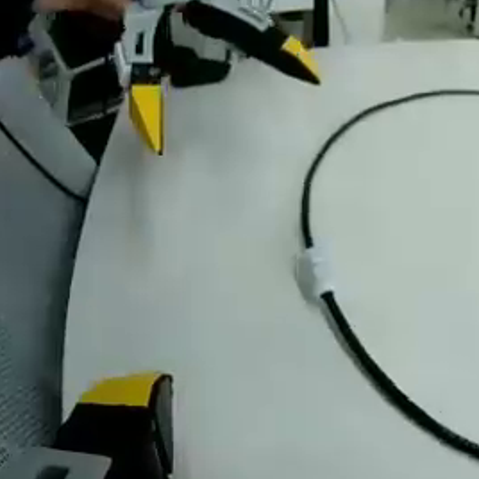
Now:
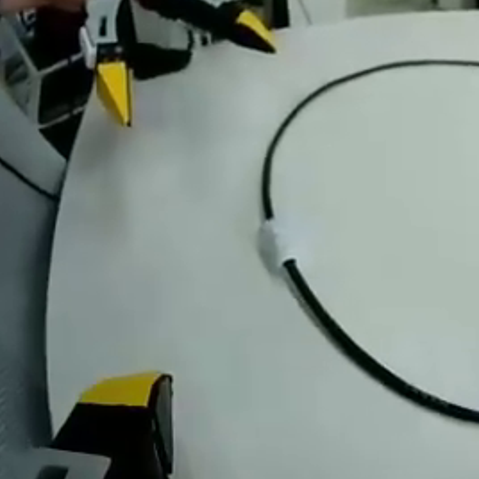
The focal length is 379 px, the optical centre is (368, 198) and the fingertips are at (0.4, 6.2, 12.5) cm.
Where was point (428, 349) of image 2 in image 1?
[455, 387]
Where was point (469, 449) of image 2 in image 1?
out of view
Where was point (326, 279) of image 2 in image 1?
[365, 312]
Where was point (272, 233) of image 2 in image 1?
[311, 262]
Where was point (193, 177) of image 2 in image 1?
[228, 196]
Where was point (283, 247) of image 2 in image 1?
[321, 277]
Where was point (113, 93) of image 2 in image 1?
[145, 120]
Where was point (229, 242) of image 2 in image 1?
[264, 265]
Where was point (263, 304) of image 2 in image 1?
[294, 330]
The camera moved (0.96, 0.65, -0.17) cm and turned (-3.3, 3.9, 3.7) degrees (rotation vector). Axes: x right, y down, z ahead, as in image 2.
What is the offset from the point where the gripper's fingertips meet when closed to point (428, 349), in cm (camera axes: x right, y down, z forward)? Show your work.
Same point in image 1: (455, 387)
Lens distortion: too large to triangulate
Depth by eye ≈ 18.5 cm
Right of the camera ≈ 3.1 cm
Down from the camera ≈ 7.8 cm
Offset = (right, down, depth) - fingertips = (3.1, 7.8, 18.5) - (0.4, 6.2, 12.5) = (2.7, 1.6, 6.0) cm
Between the fingers? no
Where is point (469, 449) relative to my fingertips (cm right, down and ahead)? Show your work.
Same point in image 1: out of view, so can't triangulate
Depth by eye ≈ 14.1 cm
Right of the camera ≈ 4.6 cm
Down from the camera ≈ 11.4 cm
Offset = (right, down, depth) - fingertips = (4.6, 11.4, 14.1) - (0.4, 6.2, 12.5) = (4.2, 5.2, 1.6) cm
Between the fingers? no
